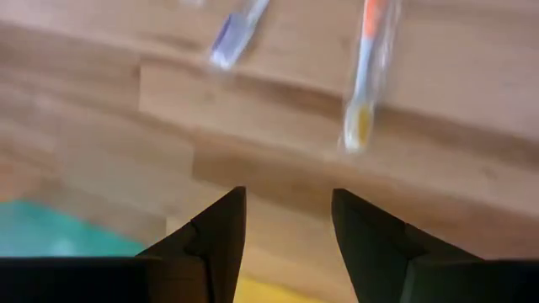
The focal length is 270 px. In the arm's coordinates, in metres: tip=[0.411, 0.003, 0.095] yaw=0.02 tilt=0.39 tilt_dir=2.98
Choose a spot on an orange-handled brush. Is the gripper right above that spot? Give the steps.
Orange-handled brush: at (366, 77)
Going straight down, the gripper lands at: (331, 153)
Offset right in the picture ≈ 0.017 m
Offset up in the picture ≈ 0.048 m
Picture right, in the arm's axes = (cos(yaw), sin(yaw)) = (cos(0.02), sin(0.02)) = (1.000, 0.020)
Picture up, in the arm's axes = (-sin(yaw), cos(yaw)) = (-0.020, 1.000)
Move = offset right · picture right + offset up · picture up = 0.017 · (1.000, 0.020) + 0.048 · (-0.020, 1.000) = (0.016, 0.048) m
Goal = tip + move = (0.411, 0.003) + (0.016, 0.048) = (0.427, 0.051) m
Length of the move = √(0.016² + 0.048²) = 0.051 m
Lined up (within 0.02 m)? 0.051 ≥ 0.02, so no
